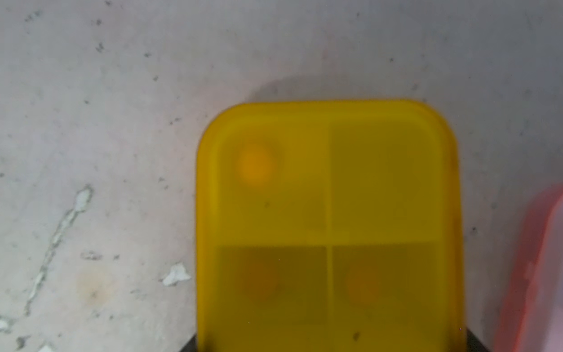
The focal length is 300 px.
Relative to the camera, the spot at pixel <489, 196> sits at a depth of 9.4 centimetres.
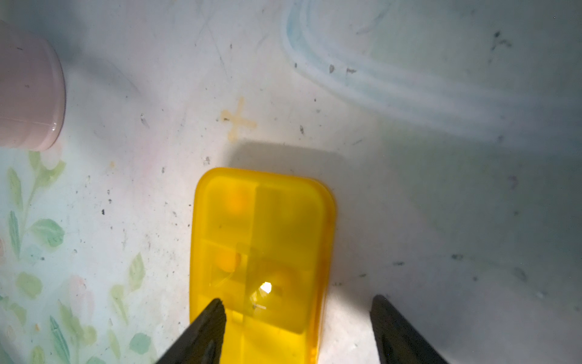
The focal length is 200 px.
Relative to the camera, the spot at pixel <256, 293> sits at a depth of 10.6 centimetres.
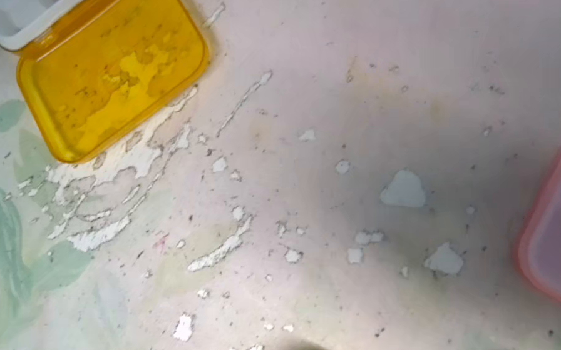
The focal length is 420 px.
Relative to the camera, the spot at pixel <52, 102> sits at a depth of 24.1 centimetres.
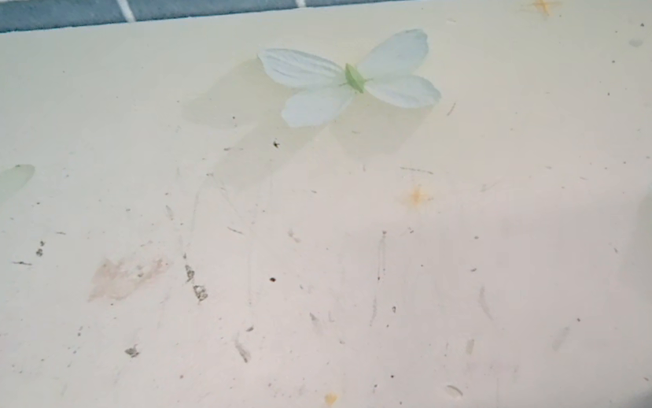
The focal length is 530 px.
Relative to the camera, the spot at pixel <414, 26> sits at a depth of 37.2 centimetres.
